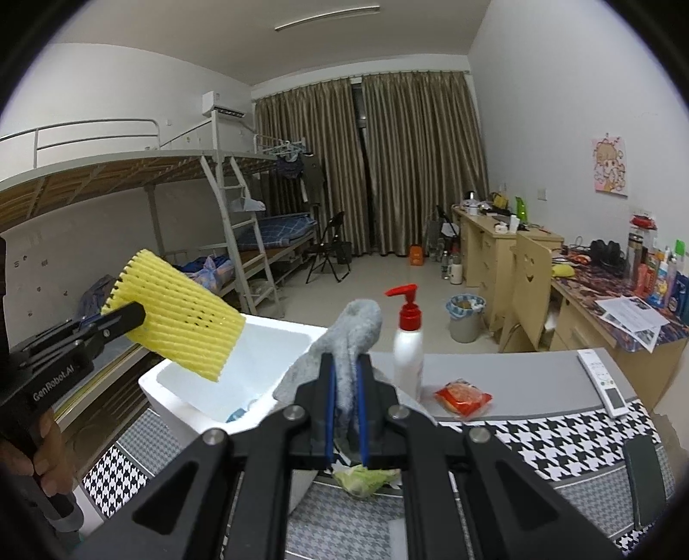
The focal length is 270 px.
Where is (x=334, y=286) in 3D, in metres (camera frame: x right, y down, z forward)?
(-0.117, -0.078, 2.933)

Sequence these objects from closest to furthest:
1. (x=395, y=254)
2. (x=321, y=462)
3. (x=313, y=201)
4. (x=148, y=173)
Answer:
(x=321, y=462), (x=148, y=173), (x=313, y=201), (x=395, y=254)

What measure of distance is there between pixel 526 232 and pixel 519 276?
73.8 cm

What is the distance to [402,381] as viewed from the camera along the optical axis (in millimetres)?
312

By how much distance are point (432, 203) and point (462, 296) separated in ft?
6.912

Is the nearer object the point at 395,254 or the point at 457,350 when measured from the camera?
the point at 457,350

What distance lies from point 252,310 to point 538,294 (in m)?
1.808

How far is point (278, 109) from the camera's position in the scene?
3292 mm

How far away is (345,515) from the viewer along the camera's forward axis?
0.719ft

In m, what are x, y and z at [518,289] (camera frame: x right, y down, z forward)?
(0.841, -0.018, 1.080)

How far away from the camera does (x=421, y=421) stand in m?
0.074

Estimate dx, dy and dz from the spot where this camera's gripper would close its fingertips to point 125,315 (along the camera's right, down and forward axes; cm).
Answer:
(-15.3, -2.1, 0.6)

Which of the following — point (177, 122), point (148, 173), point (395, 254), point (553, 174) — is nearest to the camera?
point (553, 174)

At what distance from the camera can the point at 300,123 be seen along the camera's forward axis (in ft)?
10.877

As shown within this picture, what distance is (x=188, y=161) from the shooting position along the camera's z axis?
5.130ft

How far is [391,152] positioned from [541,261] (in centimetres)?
300.4

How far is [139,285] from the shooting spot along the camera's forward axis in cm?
15.6

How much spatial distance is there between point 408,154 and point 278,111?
2122mm

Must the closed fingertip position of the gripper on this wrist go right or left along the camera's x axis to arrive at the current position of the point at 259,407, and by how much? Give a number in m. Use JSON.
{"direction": "left", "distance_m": 0.070}

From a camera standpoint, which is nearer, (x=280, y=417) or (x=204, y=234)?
(x=280, y=417)

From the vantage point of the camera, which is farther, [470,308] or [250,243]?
[250,243]

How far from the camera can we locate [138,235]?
1886 millimetres

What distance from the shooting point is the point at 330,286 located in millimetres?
2942

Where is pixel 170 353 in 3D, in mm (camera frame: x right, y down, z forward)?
(-130, 45, 162)

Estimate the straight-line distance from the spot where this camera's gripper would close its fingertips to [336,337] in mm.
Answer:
16

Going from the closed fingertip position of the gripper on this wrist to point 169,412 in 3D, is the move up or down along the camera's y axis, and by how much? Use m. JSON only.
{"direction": "down", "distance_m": 0.074}

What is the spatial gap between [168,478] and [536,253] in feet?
3.836
